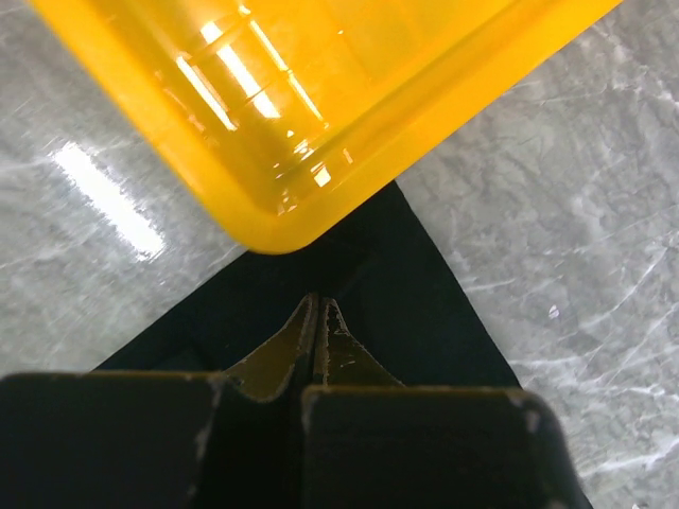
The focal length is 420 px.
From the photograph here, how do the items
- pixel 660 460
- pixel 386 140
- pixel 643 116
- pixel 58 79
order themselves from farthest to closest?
pixel 660 460 → pixel 643 116 → pixel 58 79 → pixel 386 140

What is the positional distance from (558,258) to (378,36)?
14.4 centimetres

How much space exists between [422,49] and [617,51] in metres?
0.100

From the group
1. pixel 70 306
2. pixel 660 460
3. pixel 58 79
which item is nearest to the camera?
pixel 58 79

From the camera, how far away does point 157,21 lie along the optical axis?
0.156 m

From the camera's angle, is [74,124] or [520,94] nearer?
[74,124]

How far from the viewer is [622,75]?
0.199 metres

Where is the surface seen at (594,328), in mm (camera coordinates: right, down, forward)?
(146, 40, 235)

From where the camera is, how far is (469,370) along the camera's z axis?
0.225 m

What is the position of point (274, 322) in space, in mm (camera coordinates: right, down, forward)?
(-30, 31, 196)

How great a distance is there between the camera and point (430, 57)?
0.577ft

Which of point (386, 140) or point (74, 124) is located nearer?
point (386, 140)

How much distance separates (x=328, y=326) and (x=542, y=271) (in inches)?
6.04

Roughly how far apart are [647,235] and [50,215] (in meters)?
0.293

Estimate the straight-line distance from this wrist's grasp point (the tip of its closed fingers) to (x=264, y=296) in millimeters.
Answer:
50

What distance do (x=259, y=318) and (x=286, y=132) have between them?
0.085 metres

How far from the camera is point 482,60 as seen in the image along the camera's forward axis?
12.8 cm

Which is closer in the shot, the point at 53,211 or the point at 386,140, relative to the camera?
the point at 386,140

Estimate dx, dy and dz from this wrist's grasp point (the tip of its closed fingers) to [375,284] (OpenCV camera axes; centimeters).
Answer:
(2.4, -0.4, 5.2)

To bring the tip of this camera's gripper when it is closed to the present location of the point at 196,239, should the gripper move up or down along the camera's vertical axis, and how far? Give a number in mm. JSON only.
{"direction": "up", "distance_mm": 26}

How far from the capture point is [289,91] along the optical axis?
0.170 m

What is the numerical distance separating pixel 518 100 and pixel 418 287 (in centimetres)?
10.0

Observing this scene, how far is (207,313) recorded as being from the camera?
18.8cm

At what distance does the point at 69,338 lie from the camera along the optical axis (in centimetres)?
18.2

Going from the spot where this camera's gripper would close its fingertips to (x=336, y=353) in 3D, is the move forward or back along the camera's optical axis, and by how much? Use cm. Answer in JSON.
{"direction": "back", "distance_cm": 5.7}

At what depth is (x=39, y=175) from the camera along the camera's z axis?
0.163 m

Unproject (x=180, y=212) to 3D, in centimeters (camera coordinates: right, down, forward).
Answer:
(-6.7, -1.9, 17.7)
